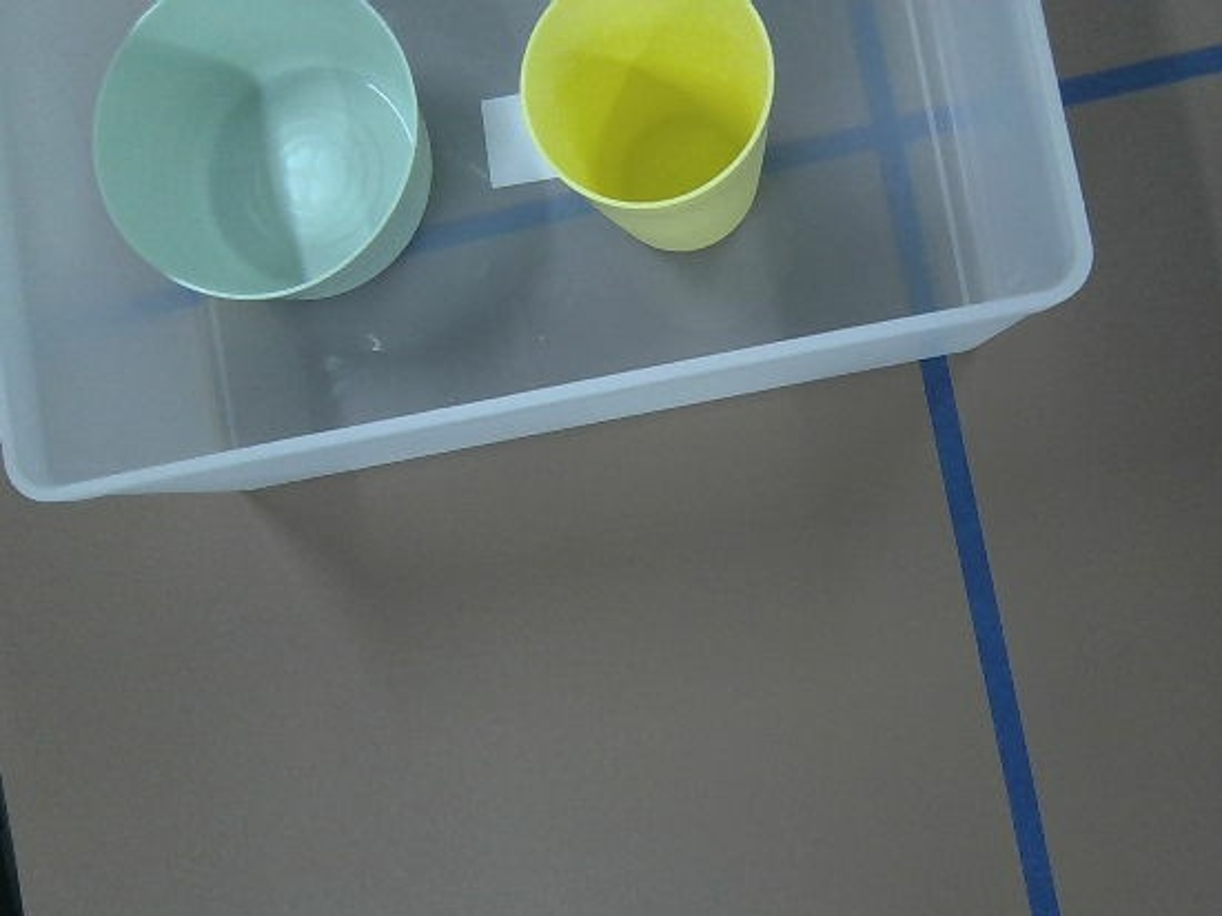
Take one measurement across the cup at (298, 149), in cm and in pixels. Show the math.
Physical size ≈ 12.0 cm
Endpoints: (96, 149), (429, 149)
Size in the image = 429 − 96 = 333 px
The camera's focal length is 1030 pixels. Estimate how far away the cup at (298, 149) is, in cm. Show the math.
Distance = focal length × physical size ÷ size in the image = 1030 × 12.0 ÷ 333 = 37.1 cm
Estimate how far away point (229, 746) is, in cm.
39.9
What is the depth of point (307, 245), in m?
0.40
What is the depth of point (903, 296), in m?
0.38
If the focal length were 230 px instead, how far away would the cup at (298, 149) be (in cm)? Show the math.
Distance = focal length × physical size ÷ size in the image = 230 × 12.0 ÷ 333 = 8.3 cm
